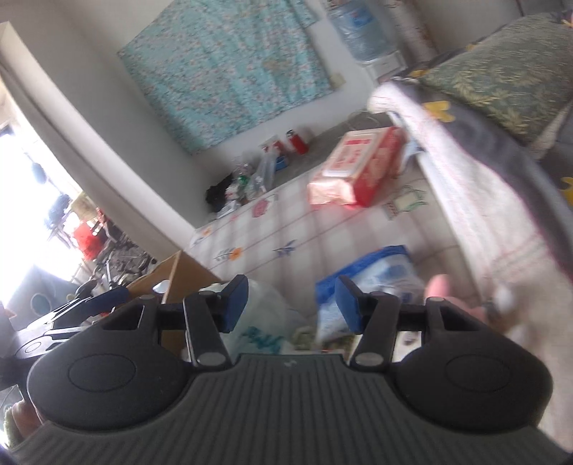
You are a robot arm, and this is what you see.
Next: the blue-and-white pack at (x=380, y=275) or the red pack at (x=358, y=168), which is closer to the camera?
blue-and-white pack
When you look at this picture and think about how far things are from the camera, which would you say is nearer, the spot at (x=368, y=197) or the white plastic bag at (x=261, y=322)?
white plastic bag at (x=261, y=322)
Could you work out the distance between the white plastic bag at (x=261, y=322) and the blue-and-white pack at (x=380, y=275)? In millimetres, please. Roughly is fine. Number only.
168
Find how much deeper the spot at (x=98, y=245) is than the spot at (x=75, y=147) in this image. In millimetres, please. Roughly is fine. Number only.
578
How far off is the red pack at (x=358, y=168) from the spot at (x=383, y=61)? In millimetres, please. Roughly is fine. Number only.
1262
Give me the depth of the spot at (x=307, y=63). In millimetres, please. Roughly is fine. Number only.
1620
